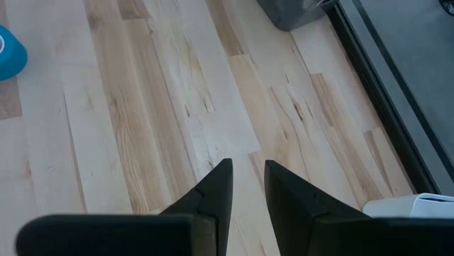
From the camera's perspective, should a hand pushing the roll @ (13, 52) sideways away from the gripper start on its left or right side?
Right

If a printed copy of the photo were rotated by 180 degrees twice, where would the roll @ (13, 52) be, left or right?
Left

Suppose a toy car drives from the white bin @ (424, 205) straight to the photo's right side. Does it have to cross the middle of the photo?
No

